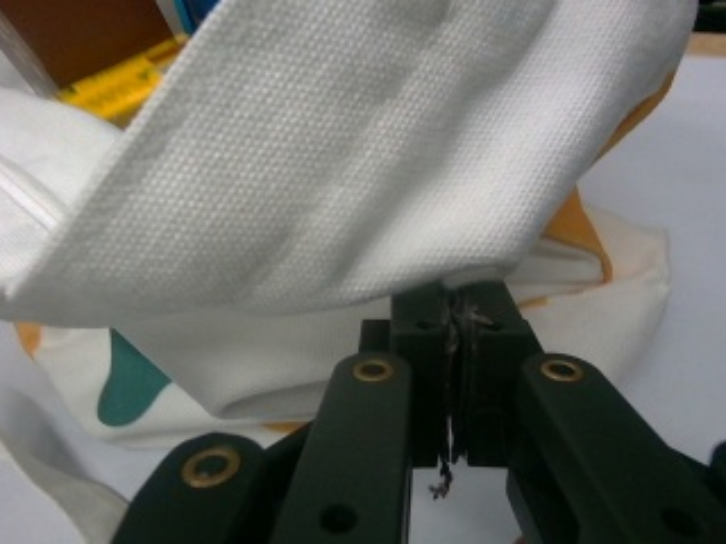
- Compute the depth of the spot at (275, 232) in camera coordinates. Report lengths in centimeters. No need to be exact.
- 10 cm
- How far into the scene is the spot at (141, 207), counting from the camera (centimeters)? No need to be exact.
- 7 cm
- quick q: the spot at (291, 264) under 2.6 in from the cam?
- no
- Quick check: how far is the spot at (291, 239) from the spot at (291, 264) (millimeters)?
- 6 mm
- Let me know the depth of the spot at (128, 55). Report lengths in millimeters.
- 192 mm
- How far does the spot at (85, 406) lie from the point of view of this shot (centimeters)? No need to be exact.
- 19 cm
